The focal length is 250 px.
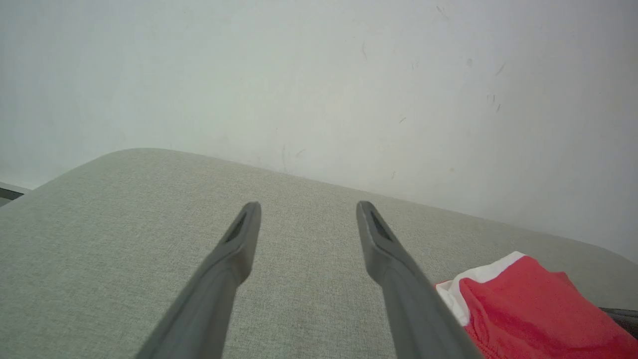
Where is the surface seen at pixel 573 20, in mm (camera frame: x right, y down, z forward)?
(462, -275, 406)

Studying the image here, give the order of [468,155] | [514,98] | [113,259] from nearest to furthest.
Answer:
[113,259] → [514,98] → [468,155]

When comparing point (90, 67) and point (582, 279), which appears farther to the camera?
point (90, 67)

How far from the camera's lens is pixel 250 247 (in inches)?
3.30

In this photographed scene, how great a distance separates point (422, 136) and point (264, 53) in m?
0.374

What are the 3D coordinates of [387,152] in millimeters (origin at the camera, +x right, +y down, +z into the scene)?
(160, -45, 560)

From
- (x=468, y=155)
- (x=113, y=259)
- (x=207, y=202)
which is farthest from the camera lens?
(x=468, y=155)

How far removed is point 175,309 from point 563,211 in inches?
33.65

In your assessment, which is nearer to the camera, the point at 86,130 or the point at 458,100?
the point at 458,100

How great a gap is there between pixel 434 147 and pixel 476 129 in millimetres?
91

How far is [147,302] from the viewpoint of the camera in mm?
189

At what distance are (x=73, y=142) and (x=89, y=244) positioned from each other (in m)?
0.573

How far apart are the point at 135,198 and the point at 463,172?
62.9 centimetres

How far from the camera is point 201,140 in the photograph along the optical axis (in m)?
0.579

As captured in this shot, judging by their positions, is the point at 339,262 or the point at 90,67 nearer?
the point at 339,262

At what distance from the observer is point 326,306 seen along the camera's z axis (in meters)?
0.213

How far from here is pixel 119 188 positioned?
31.0cm

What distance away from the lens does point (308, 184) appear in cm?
41.8

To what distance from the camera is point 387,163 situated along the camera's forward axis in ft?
1.882

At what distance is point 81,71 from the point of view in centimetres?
51.2

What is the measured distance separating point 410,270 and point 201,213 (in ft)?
0.907

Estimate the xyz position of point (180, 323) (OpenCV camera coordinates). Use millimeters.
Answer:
(-30, 34, 54)

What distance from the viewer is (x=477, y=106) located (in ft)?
1.627
